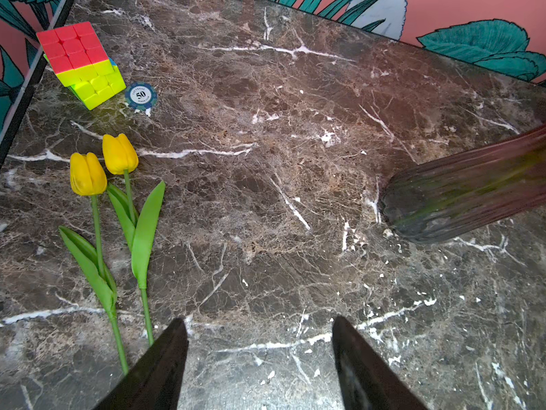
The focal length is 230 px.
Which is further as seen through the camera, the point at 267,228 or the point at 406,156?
the point at 406,156

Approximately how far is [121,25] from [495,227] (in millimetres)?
667

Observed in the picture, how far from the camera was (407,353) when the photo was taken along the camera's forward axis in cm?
31.2

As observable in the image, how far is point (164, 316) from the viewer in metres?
0.24

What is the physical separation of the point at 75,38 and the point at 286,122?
0.891ft

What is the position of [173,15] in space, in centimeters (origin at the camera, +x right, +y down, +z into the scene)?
(-15.9, -28.0, 34.6)

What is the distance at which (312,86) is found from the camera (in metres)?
0.39

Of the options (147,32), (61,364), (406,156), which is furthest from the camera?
(406,156)

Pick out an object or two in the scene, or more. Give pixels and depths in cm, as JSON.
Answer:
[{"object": "brown marble table", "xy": [290, 213], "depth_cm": 31.7}]

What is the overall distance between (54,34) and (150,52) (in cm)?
11.2

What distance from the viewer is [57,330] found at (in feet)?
0.71

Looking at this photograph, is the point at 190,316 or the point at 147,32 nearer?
the point at 190,316

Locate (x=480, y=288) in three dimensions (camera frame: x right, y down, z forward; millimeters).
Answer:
(311, 118, 372)

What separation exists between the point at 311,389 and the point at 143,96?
0.40 meters

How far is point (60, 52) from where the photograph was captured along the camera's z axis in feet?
0.75

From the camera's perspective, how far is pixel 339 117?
385 mm

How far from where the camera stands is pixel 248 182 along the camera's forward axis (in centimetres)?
31.1

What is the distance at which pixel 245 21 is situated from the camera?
15.06 inches
